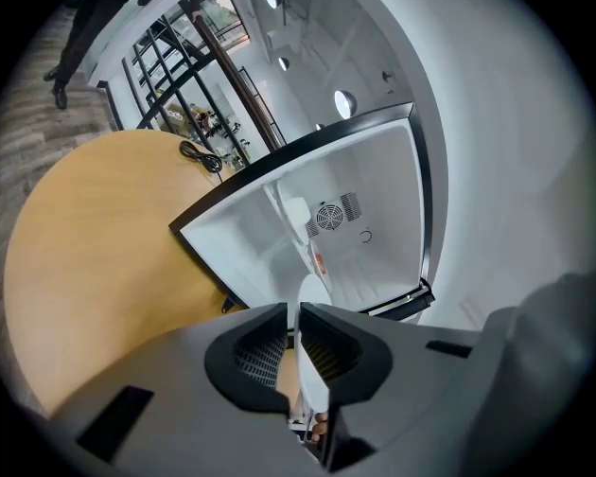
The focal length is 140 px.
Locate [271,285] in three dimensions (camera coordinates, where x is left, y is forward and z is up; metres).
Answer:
(0.084, 0.450, -0.153)

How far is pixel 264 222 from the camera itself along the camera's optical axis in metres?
0.43

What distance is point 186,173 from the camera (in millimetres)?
320

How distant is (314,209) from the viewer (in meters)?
0.41

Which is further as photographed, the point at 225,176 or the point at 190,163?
the point at 225,176

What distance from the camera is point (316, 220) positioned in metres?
0.42

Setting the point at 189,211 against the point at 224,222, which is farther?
the point at 224,222

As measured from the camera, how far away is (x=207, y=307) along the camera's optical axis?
263 mm

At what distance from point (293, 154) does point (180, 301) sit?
31.5 cm

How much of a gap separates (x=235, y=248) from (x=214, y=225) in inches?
3.16

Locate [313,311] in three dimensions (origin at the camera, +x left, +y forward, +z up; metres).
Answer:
(-0.011, 0.093, -0.051)

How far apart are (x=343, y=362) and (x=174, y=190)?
426 millimetres

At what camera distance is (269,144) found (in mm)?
738

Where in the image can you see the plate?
(314, 291)

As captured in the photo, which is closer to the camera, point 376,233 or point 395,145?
point 395,145

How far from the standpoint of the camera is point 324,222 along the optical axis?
422mm

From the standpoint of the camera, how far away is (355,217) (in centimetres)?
42.4

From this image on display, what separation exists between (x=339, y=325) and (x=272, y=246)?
420 mm
